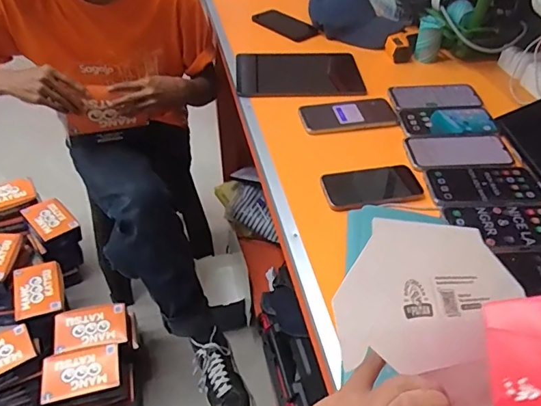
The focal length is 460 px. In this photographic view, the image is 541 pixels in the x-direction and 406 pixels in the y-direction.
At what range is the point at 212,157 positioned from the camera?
1564 millimetres

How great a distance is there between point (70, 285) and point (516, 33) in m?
1.51

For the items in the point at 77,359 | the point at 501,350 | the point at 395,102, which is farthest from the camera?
the point at 77,359

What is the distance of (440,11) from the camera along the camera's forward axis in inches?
38.89

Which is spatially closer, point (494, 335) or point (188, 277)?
point (494, 335)

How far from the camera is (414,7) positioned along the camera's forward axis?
1056mm

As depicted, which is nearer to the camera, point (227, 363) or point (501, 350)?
point (501, 350)

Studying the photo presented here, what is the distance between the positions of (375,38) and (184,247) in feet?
2.12

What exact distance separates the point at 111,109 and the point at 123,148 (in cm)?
13.2

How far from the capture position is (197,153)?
1528 millimetres

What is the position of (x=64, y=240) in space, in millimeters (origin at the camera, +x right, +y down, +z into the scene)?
(-646, 119, 1477)

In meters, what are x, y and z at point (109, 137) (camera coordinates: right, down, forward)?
(-0.373, -0.153, 1.087)

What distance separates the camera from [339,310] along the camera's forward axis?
368mm

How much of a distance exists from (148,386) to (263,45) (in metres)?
1.03

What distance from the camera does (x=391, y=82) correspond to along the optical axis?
906 millimetres

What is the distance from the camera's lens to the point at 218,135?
1.54m

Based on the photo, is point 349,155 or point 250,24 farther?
point 250,24

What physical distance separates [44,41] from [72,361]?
748mm

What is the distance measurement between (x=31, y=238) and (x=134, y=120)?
2.430 feet

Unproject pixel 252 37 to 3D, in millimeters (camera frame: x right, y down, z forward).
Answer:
(-48, -446, 1248)

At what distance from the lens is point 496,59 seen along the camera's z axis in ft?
3.17

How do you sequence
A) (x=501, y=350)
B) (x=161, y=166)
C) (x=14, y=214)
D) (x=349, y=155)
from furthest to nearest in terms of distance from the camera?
(x=14, y=214) → (x=161, y=166) → (x=349, y=155) → (x=501, y=350)

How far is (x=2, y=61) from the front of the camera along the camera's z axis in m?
1.10
